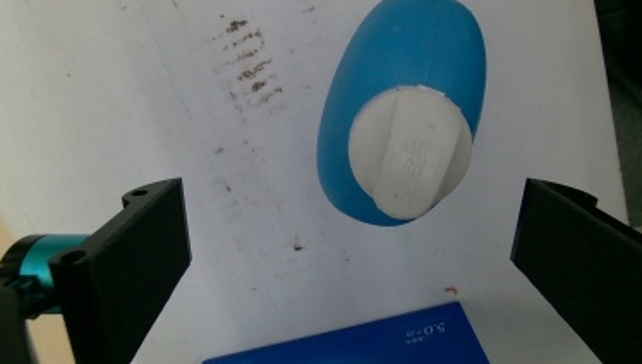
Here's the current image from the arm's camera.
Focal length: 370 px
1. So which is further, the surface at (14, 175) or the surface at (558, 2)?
The surface at (14, 175)
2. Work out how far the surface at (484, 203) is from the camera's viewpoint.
29.7 centimetres
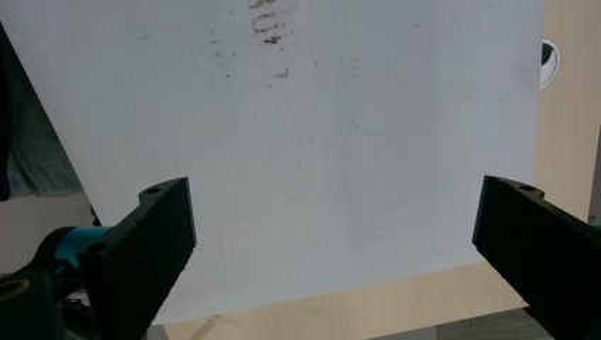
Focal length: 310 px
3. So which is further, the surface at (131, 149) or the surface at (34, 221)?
The surface at (34, 221)
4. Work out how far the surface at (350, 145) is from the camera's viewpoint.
33.2 centimetres
